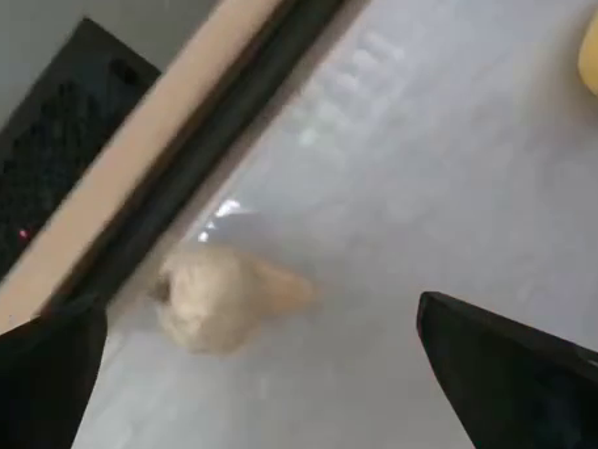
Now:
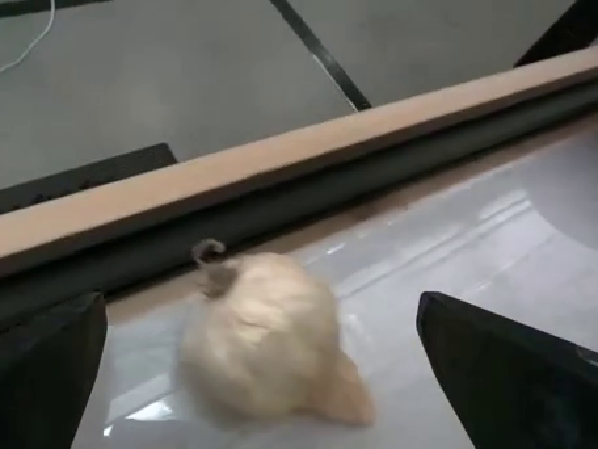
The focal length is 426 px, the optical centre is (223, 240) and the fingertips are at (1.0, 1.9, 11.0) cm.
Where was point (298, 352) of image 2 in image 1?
[226, 319]
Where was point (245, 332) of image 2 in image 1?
[188, 327]
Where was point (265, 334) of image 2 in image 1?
[200, 323]
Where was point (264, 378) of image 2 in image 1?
[213, 341]
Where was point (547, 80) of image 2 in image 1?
out of view
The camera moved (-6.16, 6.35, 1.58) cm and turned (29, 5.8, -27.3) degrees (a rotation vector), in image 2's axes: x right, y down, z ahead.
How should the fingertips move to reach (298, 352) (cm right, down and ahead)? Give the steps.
In image 1: (226, 319)
Lens distortion: small
Without the rotation = (226, 319) rotated by (-29, -5.8, 27.3) degrees = (71, 561)
Parallax in x = 71 - 298 = -227 px
Pixels from centre = 71 - 223 = -152 px
Depth = (focal length × move right - pixels from centre × move ahead) / parallax = (426 × (-6.16) - (-152) × 1.58) / (-227) = (-2624.16 - (-240.16)) / (-227) = -2384 / (-227) = 10.5 cm
Right of the camera = (x - centre x) × depth / focal length = (298 - 223) × 10.5 / 426 = 1.8 cm
Down from the camera = (y - centre y) × depth / focal length = (352 - 240) × 10.5 / 426 = 2.8 cm
From the fingertips = (right, down, depth) - fingertips = (1.8, 2.8, 10.5) - (1.0, 1.9, 11.0) = (0.8, 0.9, -0.5) cm
Would the fingertips close on that exact spot? yes
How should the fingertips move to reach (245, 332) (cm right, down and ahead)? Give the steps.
In image 1: (188, 327)
Lens distortion: small
Without the rotation = (188, 327) rotated by (-29, -5.8, 27.3) degrees = (22, 549)
Parallax in x = 22 - 245 = -223 px
Pixels from centre = 22 - 223 = -201 px
Depth = (focal length × move right - pixels from centre × move ahead) / parallax = (426 × (-6.16) - (-201) × 1.58) / (-223) = (-2624.16 - (-317.58)) / (-223) = -2306.58 / (-223) = 10.3 cm
Right of the camera = (x - centre x) × depth / focal length = (245 - 223) × 10.3 / 426 = 0.5 cm
Down from the camera = (y - centre y) × depth / focal length = (332 - 240) × 10.3 / 426 = 2.2 cm
From the fingertips = (right, down, depth) - fingertips = (0.5, 2.2, 10.3) - (1.0, 1.9, 11.0) = (-0.5, 0.3, -0.7) cm
Would the fingertips close on that exact spot? yes
